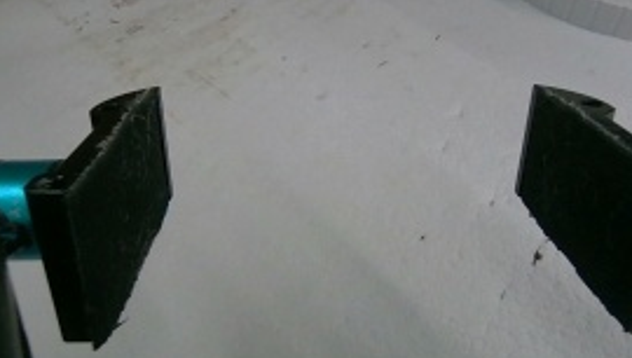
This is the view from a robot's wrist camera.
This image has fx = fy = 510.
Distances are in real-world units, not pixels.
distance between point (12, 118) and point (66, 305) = 7.0 inches
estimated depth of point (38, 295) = 6.4 inches
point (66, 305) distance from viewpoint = 3.0 inches
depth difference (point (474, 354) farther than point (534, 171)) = 1.3 inches
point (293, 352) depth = 5.8 inches
